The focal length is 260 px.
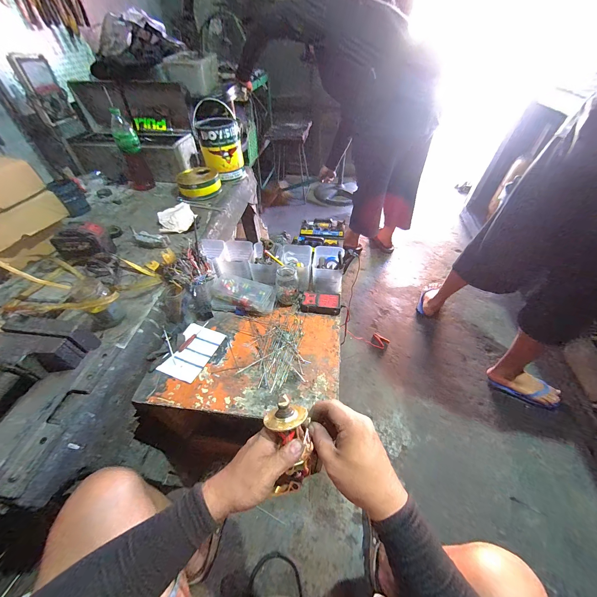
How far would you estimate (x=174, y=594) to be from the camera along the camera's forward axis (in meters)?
0.38

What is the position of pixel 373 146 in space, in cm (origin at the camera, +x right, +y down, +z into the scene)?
(39.3, -79.6, 134.1)

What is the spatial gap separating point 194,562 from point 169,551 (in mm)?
486

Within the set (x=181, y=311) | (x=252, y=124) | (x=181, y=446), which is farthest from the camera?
(x=252, y=124)

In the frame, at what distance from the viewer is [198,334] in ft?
2.15

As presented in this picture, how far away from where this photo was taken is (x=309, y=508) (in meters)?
0.78

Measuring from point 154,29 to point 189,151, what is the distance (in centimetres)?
53.7

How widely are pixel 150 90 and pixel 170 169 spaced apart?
1.151 ft

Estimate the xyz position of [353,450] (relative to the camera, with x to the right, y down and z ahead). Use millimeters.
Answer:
(67, 185, 312)

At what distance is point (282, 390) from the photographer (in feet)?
1.82

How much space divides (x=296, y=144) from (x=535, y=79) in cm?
171.7

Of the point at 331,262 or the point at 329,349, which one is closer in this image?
the point at 329,349

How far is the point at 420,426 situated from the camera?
940 millimetres

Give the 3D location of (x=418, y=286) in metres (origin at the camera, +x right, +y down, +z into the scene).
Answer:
(0.677, -0.065, 1.434)

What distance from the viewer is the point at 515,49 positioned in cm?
181.0

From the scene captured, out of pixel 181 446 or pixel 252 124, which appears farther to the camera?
pixel 252 124

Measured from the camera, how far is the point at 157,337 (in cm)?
62.2

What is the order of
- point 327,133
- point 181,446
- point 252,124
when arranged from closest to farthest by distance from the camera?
point 181,446 → point 252,124 → point 327,133

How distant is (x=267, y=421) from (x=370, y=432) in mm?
147

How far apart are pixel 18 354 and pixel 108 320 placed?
0.15m

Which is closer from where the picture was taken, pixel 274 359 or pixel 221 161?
pixel 274 359

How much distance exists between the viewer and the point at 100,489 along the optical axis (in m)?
0.38

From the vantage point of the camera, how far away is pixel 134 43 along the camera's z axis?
1.07 metres
